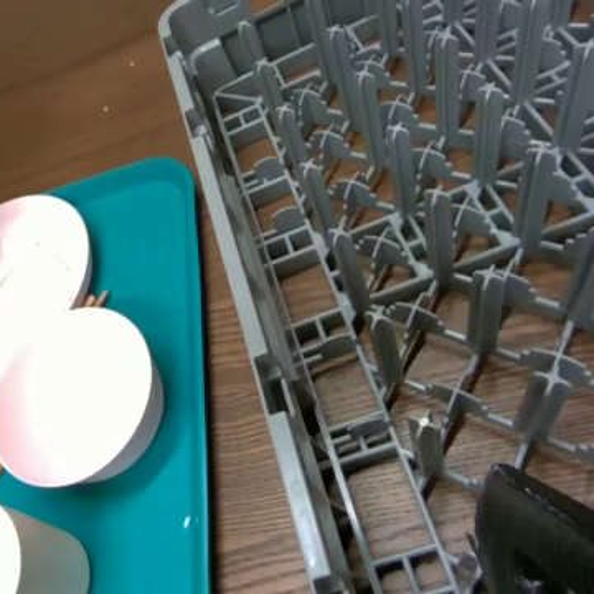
<question>From fingertips to the round white bowl located at column 76, row 406, what's the distance in cm?</question>
<answer>30.5 centimetres</answer>
